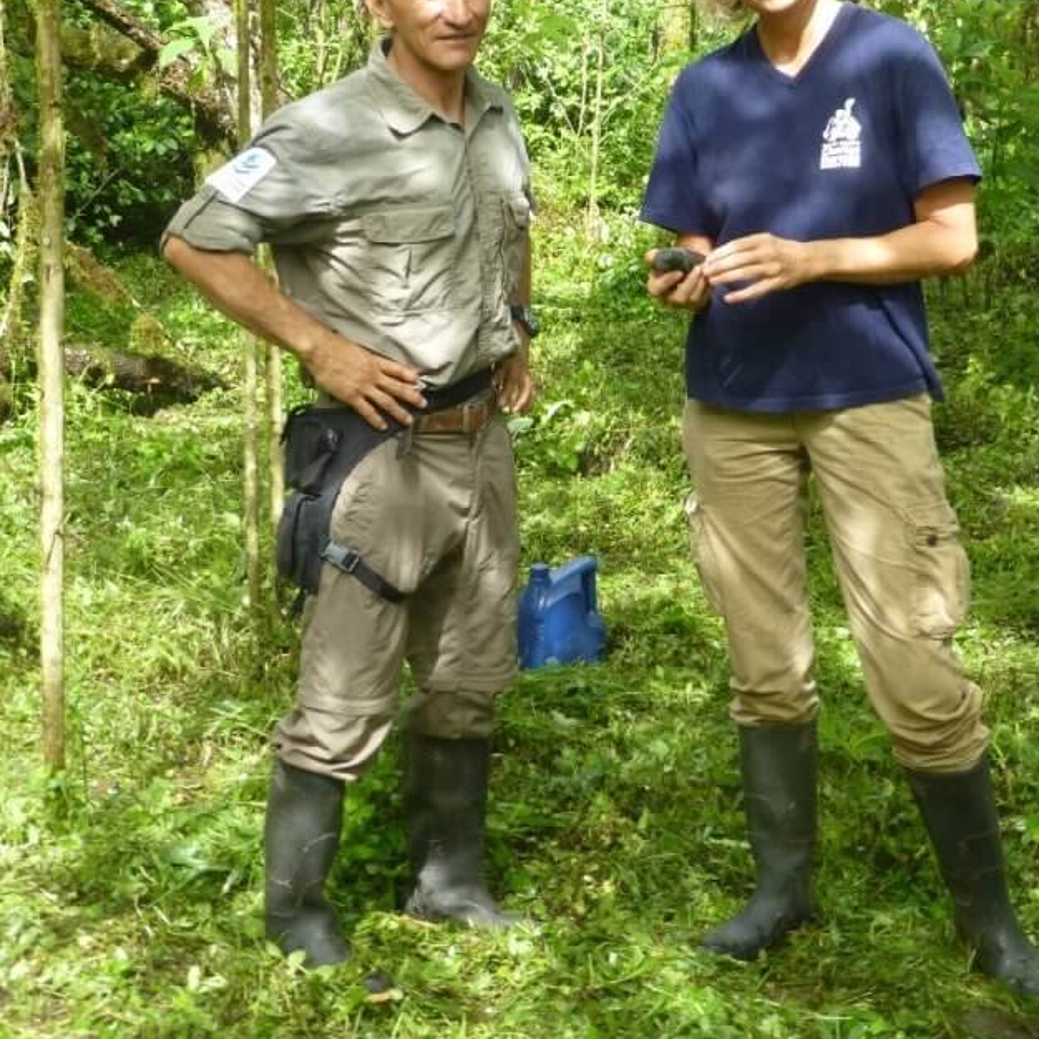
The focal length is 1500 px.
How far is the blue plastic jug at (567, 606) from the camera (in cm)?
455.5
